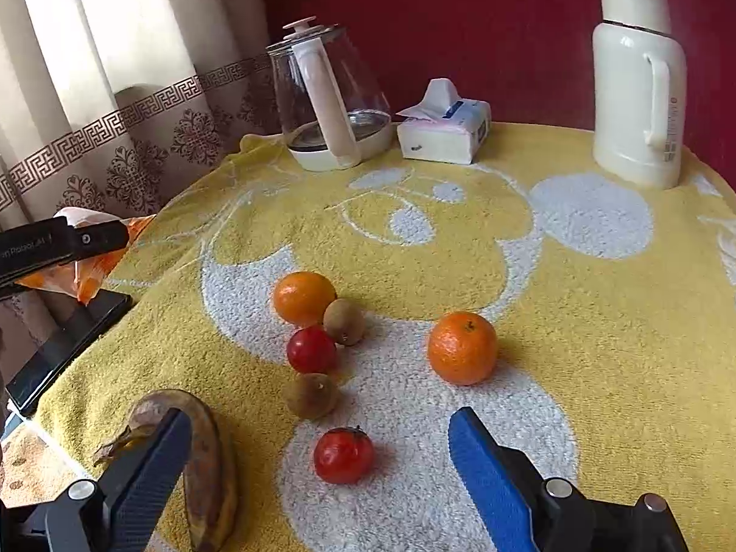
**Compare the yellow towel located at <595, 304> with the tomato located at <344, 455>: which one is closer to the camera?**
the tomato

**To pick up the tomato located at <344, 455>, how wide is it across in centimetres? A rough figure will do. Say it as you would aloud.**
three centimetres

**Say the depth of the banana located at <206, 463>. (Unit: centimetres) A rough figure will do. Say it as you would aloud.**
seventeen centimetres

